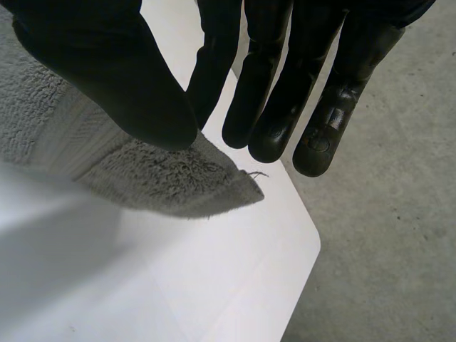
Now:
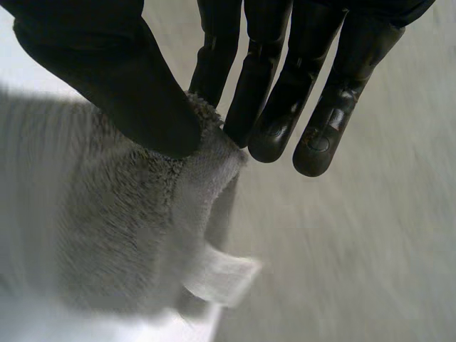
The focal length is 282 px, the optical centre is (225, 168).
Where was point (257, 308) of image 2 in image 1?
[348, 259]
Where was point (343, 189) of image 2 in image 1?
[436, 173]
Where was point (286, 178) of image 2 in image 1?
[382, 160]
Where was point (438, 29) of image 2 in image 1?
out of view
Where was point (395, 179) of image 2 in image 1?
out of view
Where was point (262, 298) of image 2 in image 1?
[352, 252]
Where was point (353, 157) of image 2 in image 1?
[448, 145]
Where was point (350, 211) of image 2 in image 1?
[441, 192]
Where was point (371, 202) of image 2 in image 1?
out of view
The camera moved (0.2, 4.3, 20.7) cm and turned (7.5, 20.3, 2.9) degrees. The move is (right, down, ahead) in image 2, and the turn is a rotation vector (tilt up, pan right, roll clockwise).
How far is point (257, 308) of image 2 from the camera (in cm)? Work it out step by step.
In image 1: (348, 259)
Lens distortion: small
With the camera's turn undone = (348, 259) rotated by (-7.5, -20.3, -2.9) degrees = (249, 288)
Shift in y = 288 - 308 = -20 px
Pixels from centre = 288 - 168 = 120 px
Depth = (focal length × move down - pixels from centre × move ahead) / shift = (282 × 4.3 - 120 × 20.7) / (-20) = (1212.6 - 2484) / (-20) = -1271.4 / (-20) = 63.6 cm
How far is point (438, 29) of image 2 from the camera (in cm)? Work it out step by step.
In image 1: out of view, so can't triangulate
Depth ≈ 48.3 cm
